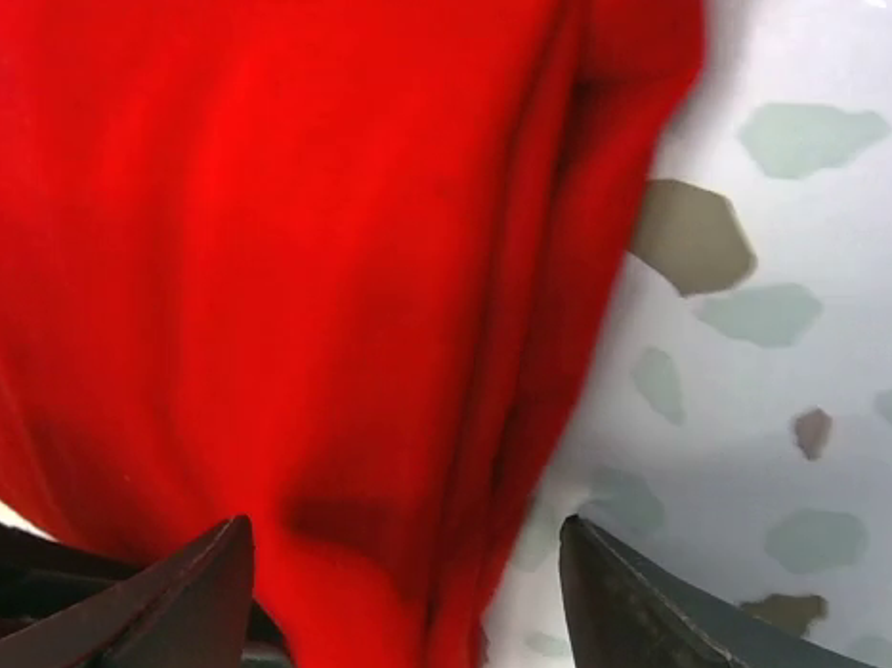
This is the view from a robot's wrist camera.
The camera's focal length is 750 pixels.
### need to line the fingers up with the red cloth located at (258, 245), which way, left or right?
My answer: left.

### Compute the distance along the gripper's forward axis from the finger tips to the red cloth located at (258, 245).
Estimated 1.5 inches.

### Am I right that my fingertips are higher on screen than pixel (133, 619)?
Yes.

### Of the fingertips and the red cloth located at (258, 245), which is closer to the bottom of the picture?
The fingertips are nearer the bottom of the picture than the red cloth located at (258, 245).

